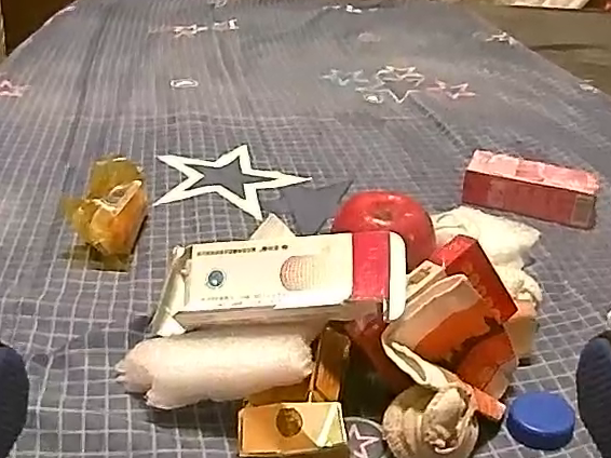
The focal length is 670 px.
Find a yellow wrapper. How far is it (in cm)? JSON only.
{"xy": [111, 212], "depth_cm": 47.5}
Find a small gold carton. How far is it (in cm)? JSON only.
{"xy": [293, 434], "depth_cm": 30.6}
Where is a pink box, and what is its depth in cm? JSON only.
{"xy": [532, 188], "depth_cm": 58.8}
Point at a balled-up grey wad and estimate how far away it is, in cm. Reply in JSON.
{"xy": [433, 428], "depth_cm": 29.5}
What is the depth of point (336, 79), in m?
0.915
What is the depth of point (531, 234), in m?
0.508
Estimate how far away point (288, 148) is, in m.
0.690
